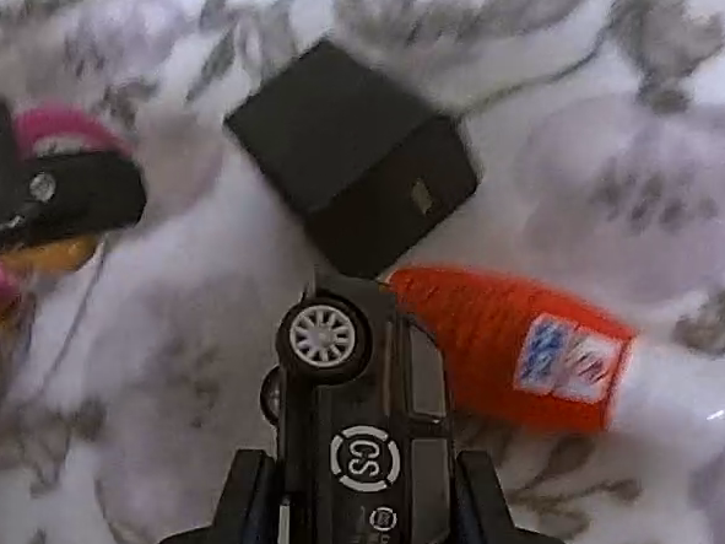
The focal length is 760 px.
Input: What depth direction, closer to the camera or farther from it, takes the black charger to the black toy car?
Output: closer
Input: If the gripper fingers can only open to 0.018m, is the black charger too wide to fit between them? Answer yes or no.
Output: yes
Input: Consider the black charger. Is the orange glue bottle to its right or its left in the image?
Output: right
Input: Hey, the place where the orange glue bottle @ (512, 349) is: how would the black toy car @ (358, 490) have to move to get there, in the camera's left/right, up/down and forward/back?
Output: right by 0.029m, then up by 0.017m, then forward by 0.035m
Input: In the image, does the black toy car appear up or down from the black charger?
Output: down
